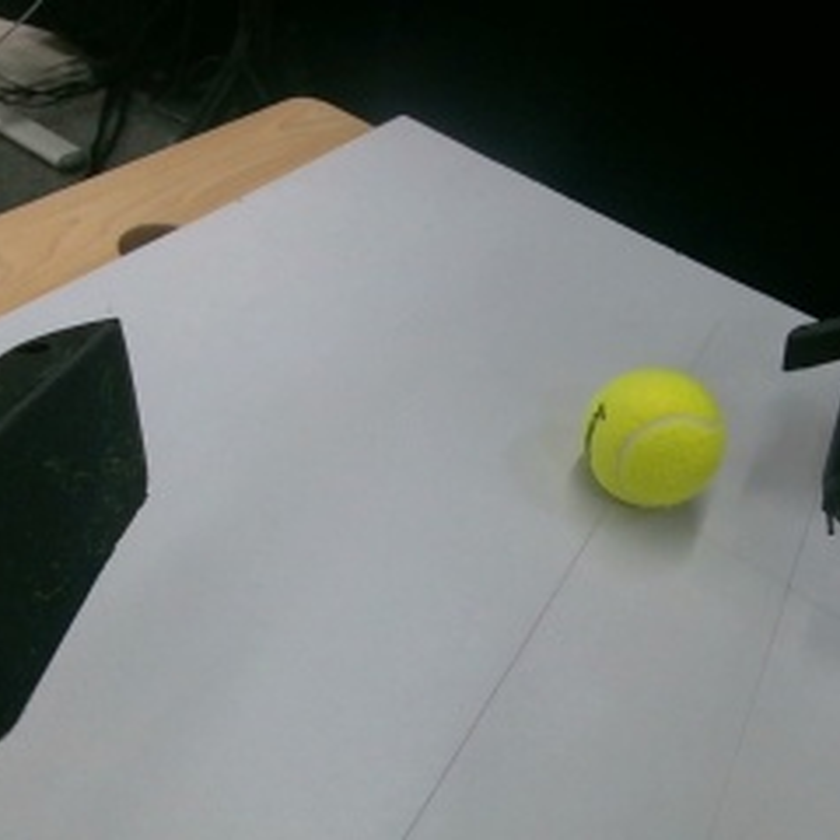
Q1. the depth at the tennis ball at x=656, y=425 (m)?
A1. About 0.341 m

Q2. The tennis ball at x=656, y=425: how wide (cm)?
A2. About 6.3 cm

